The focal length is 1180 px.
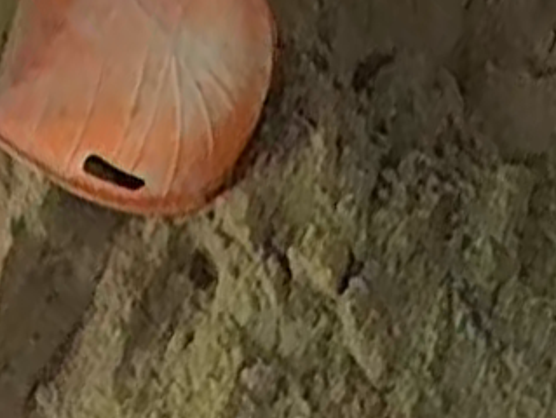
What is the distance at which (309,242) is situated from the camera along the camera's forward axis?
157.4 centimetres

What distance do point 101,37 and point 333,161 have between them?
350 millimetres

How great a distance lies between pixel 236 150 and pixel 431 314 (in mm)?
338

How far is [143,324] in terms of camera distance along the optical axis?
1558 millimetres

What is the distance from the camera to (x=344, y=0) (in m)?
1.924

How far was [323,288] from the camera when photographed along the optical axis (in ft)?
5.117

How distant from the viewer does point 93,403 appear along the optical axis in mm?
1518

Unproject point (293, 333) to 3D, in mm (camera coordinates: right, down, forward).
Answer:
(20, 163, 1542)

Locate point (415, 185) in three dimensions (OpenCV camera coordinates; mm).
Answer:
(192, -33, 1650)

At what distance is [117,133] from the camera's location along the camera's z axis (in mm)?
1547

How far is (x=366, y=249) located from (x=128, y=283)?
320mm

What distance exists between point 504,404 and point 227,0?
2.099 feet

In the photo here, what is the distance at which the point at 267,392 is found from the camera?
1.505m

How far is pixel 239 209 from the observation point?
5.181 ft

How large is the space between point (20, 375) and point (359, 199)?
1.643 ft

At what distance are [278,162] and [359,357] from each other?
28.3cm

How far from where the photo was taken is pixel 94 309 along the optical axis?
5.092ft

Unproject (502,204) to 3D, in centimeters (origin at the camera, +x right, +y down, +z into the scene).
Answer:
(31.4, -0.6, 165.2)
